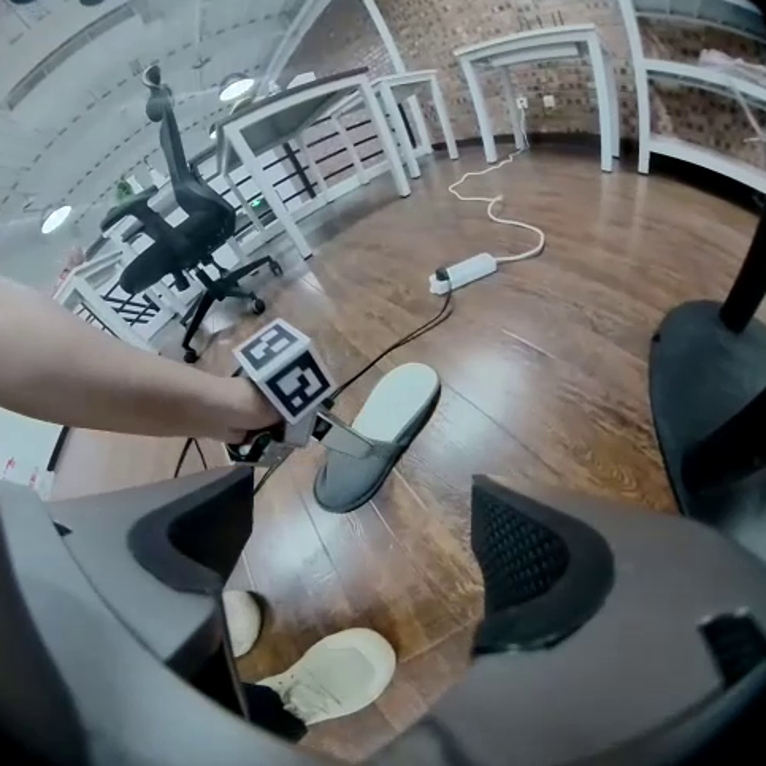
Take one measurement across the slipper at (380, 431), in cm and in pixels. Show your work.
Real size ≈ 33.6 cm
Endpoints: (325, 509), (428, 366)
Size in the image = √((428 - 325)² + (509 - 366)²) = 176 px
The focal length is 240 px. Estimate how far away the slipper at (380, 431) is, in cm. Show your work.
Depth = focal length · real size / size in the image = 240 · 33.6 / 176 = 45.8 cm
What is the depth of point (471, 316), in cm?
53.8
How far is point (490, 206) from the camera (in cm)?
78.5
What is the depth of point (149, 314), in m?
1.94
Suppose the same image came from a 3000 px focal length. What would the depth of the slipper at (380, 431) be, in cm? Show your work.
Depth = focal length · real size / size in the image = 3000 · 33.6 / 176 = 572.7 cm
